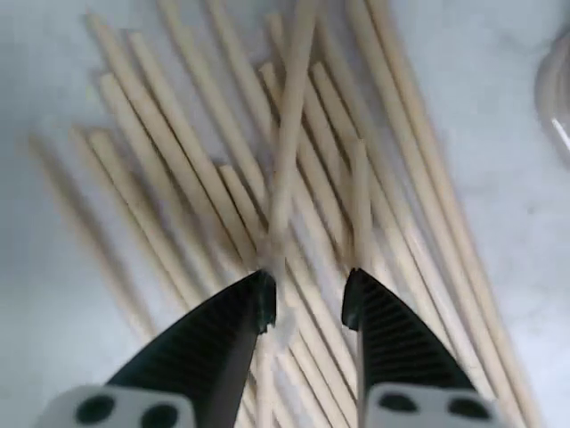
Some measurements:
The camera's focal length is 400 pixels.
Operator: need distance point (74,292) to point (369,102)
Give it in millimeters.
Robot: 123 mm.
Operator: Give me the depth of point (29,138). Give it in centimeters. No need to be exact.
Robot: 13 cm.
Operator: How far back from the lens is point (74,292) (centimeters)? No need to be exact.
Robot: 14 cm.
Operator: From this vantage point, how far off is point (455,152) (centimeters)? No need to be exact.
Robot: 13 cm.
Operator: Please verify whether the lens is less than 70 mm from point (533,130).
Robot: No.
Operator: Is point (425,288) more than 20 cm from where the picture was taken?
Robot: No.
